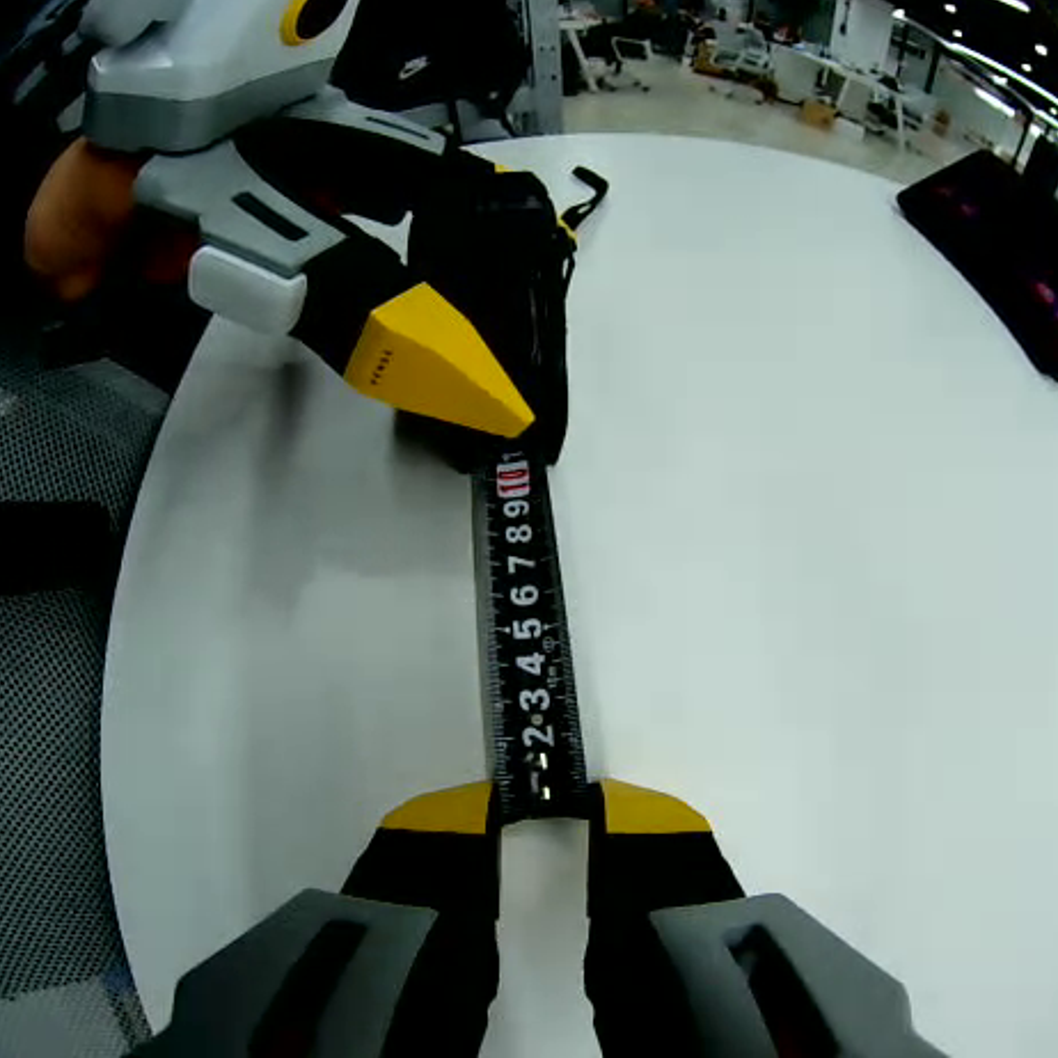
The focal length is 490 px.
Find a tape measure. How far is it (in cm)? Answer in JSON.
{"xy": [537, 754], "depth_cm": 10.8}
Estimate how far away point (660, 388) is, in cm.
18.4
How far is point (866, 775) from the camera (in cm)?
11.8
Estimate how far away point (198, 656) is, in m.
0.149
